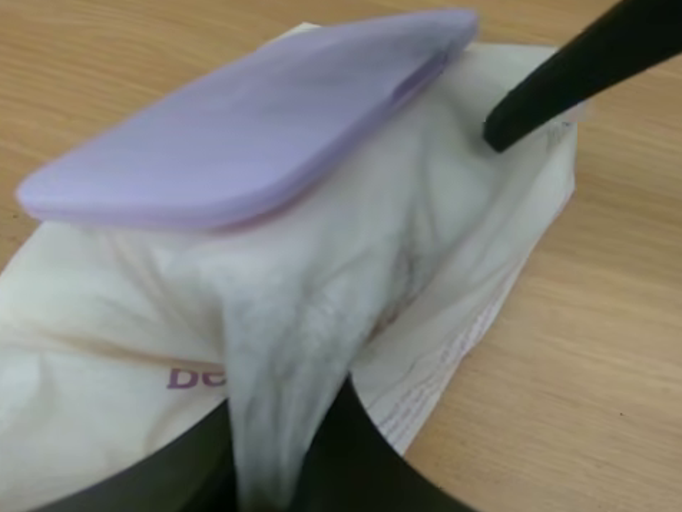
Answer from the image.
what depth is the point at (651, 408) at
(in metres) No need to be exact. around 0.19 m
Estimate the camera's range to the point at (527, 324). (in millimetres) around 208 mm
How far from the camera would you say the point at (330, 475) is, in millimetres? around 73 mm
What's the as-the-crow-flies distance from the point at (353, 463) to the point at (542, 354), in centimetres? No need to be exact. around 14 cm
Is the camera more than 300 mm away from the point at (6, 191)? no
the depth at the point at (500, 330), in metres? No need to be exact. around 0.21 m
